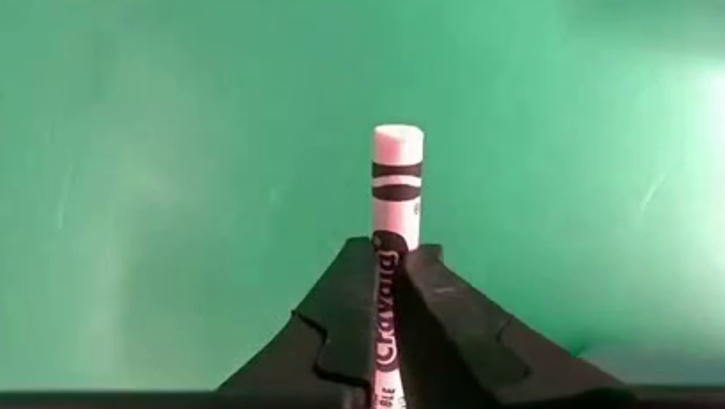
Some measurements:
the surface at (x=538, y=282) camera distance (cm):
27.4
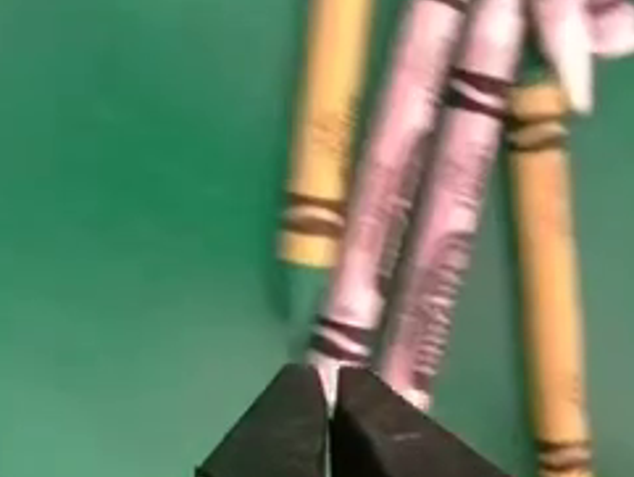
the surface at (x=274, y=441) camera distance (cm):
8.2
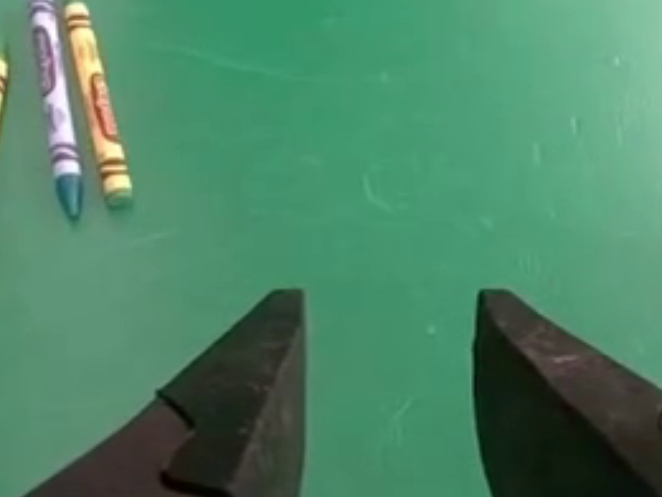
the surface at (x=252, y=460) camera distance (cm):
6.5
